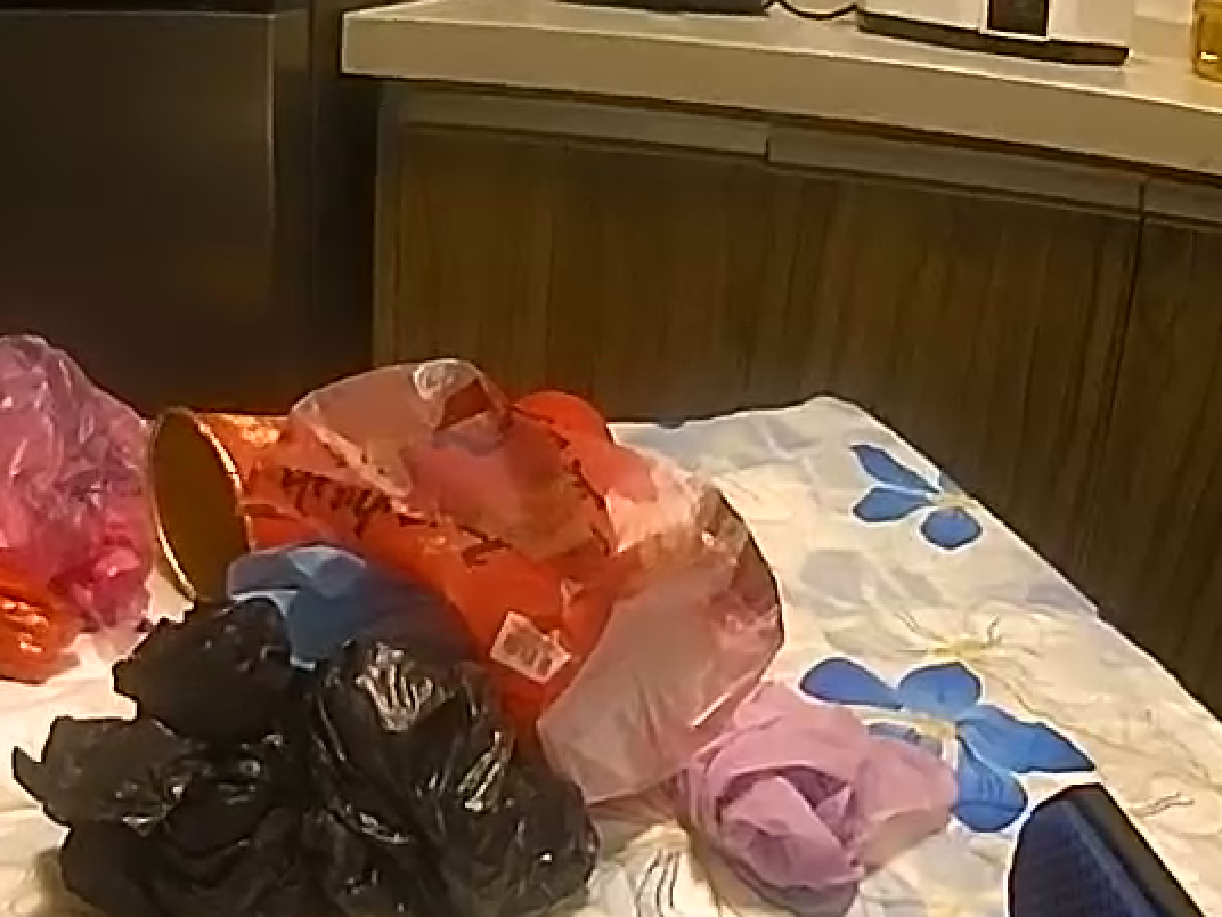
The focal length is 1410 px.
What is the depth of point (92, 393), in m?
0.502
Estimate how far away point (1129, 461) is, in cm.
101.8
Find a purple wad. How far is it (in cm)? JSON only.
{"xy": [801, 797], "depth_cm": 35.5}
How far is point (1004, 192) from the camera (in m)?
0.988
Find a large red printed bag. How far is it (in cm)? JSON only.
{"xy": [527, 534], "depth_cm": 37.5}
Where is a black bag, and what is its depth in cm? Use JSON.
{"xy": [322, 797], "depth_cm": 31.7}
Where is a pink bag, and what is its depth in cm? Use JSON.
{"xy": [14, 455], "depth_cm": 46.3}
